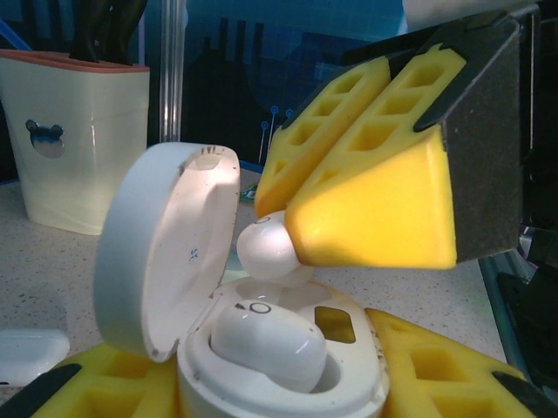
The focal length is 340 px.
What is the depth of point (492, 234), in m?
0.09
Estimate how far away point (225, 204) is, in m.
0.09
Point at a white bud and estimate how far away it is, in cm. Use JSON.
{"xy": [266, 344], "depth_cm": 5.5}
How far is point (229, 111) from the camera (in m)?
0.81
